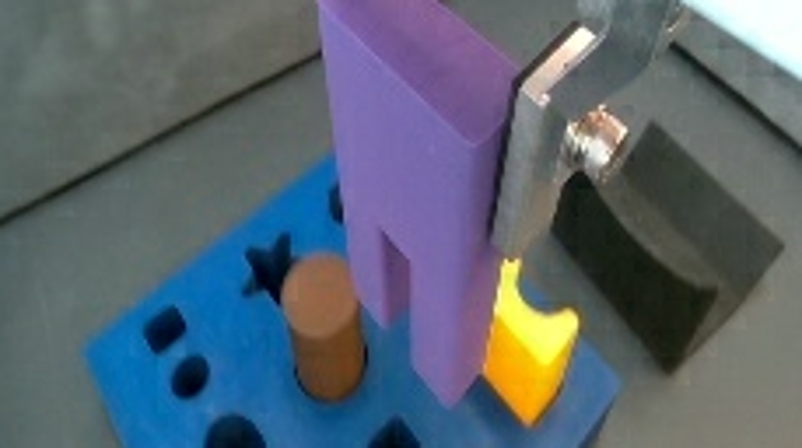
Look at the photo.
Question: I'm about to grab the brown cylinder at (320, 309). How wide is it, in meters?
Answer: 0.035 m

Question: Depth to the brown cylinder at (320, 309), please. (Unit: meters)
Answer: 0.282 m

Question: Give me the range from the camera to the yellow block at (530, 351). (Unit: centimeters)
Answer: 27.1 cm

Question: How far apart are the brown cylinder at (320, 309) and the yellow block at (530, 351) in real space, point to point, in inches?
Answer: 4.2 in

